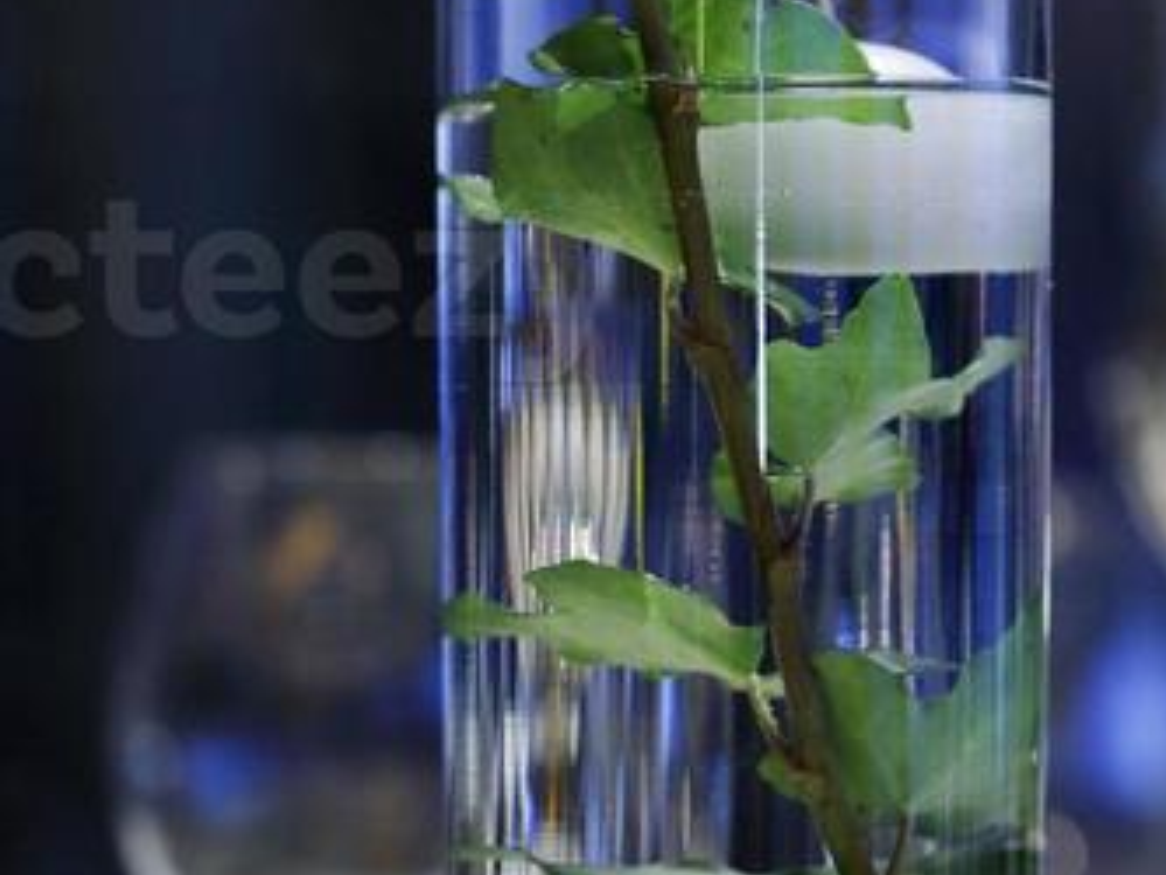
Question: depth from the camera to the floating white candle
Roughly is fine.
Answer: around 1.2m

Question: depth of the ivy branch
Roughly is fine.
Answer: around 1.2m

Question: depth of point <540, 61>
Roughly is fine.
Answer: around 1.2m

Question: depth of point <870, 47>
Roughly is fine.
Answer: around 1.2m

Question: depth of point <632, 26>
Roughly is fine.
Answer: around 1.2m

